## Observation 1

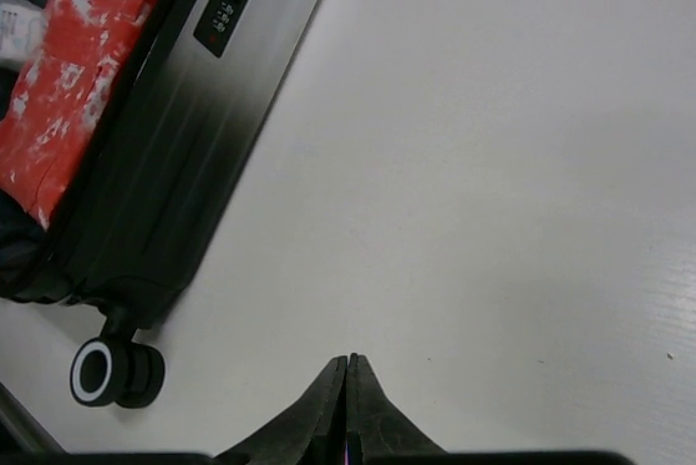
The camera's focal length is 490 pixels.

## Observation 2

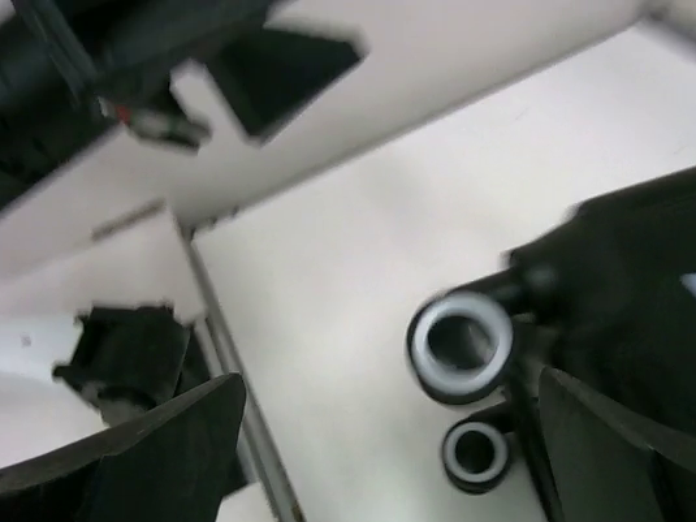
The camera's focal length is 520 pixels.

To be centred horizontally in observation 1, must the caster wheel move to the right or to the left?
right

